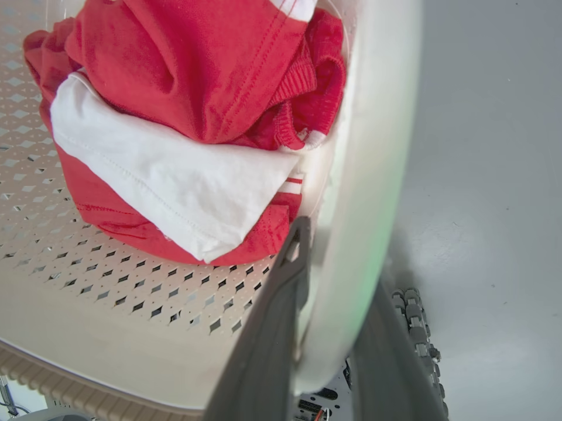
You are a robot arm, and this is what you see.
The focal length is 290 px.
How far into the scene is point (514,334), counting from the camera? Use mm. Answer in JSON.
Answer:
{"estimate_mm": 415}
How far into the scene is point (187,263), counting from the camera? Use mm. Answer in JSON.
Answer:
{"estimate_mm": 198}
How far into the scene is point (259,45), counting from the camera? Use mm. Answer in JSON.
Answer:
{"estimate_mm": 156}
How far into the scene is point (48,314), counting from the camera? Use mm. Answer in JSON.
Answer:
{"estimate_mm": 153}
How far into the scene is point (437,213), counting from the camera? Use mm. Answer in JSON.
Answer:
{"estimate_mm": 407}
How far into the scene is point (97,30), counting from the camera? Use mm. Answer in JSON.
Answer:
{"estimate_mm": 161}
